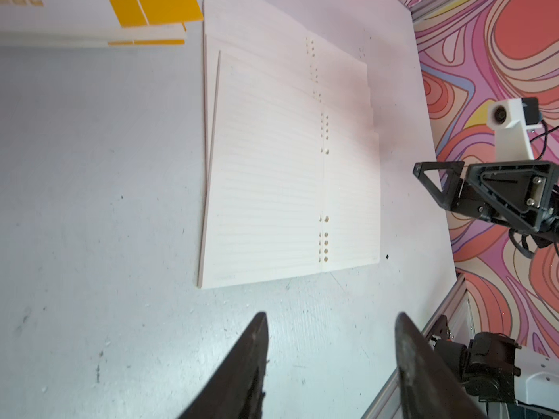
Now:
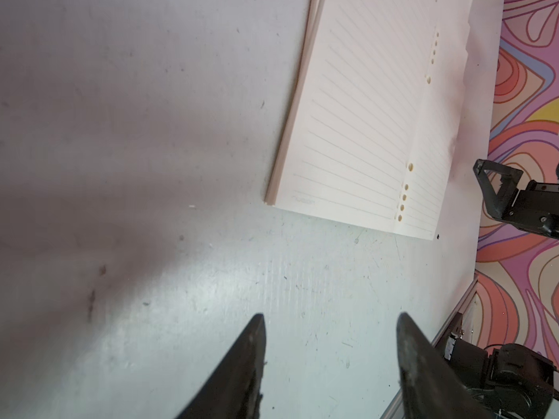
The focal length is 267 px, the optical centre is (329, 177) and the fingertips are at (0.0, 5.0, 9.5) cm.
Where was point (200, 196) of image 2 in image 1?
[150, 298]
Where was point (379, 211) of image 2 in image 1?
[300, 261]
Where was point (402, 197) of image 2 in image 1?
[324, 243]
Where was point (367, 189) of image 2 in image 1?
[283, 250]
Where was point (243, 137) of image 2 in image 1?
[173, 254]
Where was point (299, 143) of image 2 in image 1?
[214, 243]
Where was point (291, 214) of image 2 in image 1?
[219, 288]
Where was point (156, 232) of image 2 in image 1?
[127, 326]
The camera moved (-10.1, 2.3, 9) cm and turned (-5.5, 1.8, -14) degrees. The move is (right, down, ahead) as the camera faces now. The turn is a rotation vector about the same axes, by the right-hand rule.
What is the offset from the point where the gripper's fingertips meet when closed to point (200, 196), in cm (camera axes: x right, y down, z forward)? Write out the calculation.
Same point in image 1: (150, 298)
Lens distortion: small
With the camera's turn undone = (150, 298) rotated by (5.5, -1.8, 14) degrees = (122, 224)
Disparity in x = 122 - 200 = -78 px
Pixels from centre = 122 - 329 = -207 px
Depth = (focal length * move right - pixels from centre * move ahead) / disparity = (267 * (-10.1) - (-207) * 9) / (-78) = (-2696.7 - (-1863)) / (-78) = -833.7 / (-78) = 10.7 cm
Right of the camera = (x - centre x) * depth / focal length = (200 - 329) * 10.7 / 267 = -5.2 cm
Down from the camera = (y - centre y) * depth / focal length = (196 - 177) * 10.7 / 267 = 0.8 cm
From the fingertips = (right, down, depth) - fingertips = (-5.2, 0.8, 10.7) - (0.0, 5.0, 9.5) = (-5.2, -4.2, 1.2) cm
If I closed now, would that point be between the fingertips? no
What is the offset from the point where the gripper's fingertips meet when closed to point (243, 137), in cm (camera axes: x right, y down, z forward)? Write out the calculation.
Same point in image 1: (173, 254)
Lens distortion: small
With the camera's turn undone = (173, 254) rotated by (5.5, -1.8, 14) degrees = (153, 188)
Disparity in x = 153 - 243 = -90 px
Pixels from centre = 153 - 329 = -176 px
Depth = (focal length * move right - pixels from centre * move ahead) / disparity = (267 * (-10.1) - (-176) * 9) / (-90) = (-2696.7 - (-1584)) / (-90) = -1112.7 / (-90) = 12.4 cm
Right of the camera = (x - centre x) * depth / focal length = (243 - 329) * 12.4 / 267 = -4.0 cm
Down from the camera = (y - centre y) * depth / focal length = (137 - 177) * 12.4 / 267 = -1.9 cm
From the fingertips = (right, down, depth) - fingertips = (-4.0, -1.9, 12.4) - (0.0, 5.0, 9.5) = (-4.0, -6.9, 2.9) cm
If I closed now, would that point be between the fingertips? no
